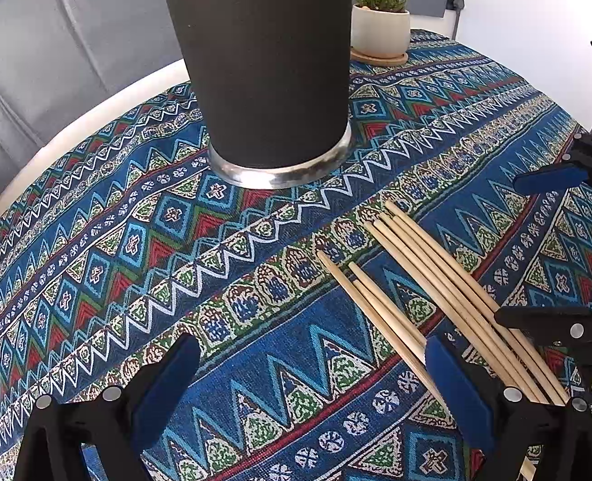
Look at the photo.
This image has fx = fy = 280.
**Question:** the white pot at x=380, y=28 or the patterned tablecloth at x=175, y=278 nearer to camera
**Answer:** The patterned tablecloth.

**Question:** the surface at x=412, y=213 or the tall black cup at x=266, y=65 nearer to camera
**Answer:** The tall black cup at x=266, y=65.

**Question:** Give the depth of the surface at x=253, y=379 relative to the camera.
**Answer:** Roughly 12.2 centimetres.

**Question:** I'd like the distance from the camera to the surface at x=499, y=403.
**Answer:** Roughly 5.5 centimetres.

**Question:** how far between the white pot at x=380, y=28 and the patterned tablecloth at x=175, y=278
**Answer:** Roughly 33.6 centimetres.

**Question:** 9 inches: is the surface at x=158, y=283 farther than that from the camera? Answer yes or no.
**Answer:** No.

